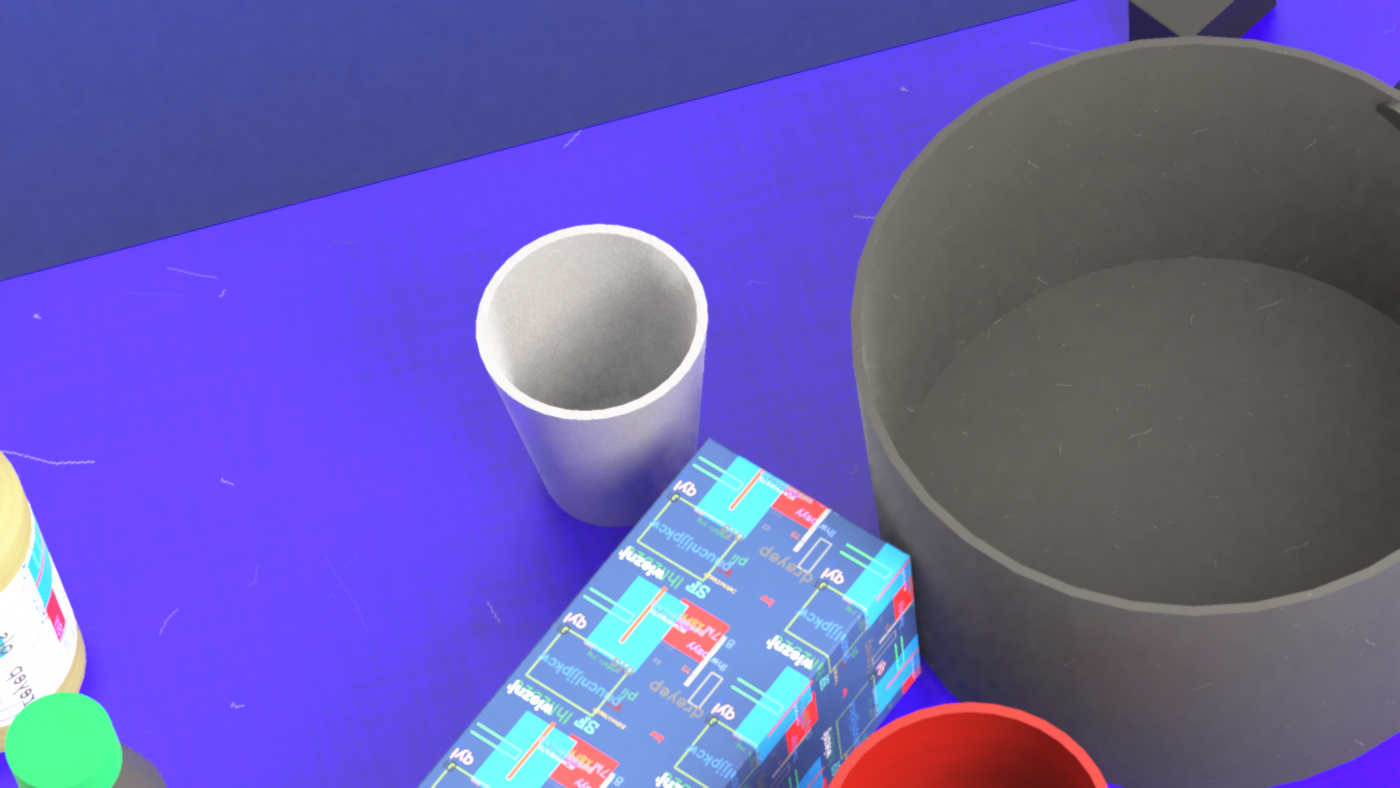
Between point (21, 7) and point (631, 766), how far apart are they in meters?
0.67

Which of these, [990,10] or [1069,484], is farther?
[990,10]

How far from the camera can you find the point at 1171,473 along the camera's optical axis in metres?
1.46

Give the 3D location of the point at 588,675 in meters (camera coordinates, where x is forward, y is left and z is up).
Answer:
(1.360, 0.032, -0.082)

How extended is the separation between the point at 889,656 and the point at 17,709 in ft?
0.88

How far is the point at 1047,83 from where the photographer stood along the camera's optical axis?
1411 millimetres

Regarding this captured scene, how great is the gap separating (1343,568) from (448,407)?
28.9 cm

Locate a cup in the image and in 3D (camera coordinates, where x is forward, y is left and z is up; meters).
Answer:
[599, 353], at (1.475, 0.032, 0.013)

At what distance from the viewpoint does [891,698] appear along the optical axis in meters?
1.42

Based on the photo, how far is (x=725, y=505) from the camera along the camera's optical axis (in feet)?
4.55

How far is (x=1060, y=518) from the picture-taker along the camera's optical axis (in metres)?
1.45

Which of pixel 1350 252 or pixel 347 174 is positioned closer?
pixel 1350 252

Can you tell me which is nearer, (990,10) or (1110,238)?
(1110,238)

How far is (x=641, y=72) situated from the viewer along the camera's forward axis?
2.05m

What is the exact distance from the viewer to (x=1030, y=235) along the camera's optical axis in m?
1.47

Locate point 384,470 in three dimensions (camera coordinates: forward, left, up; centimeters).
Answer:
(148.9, 10.0, -2.4)

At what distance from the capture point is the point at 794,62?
2.07 metres

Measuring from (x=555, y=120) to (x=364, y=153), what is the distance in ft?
0.28
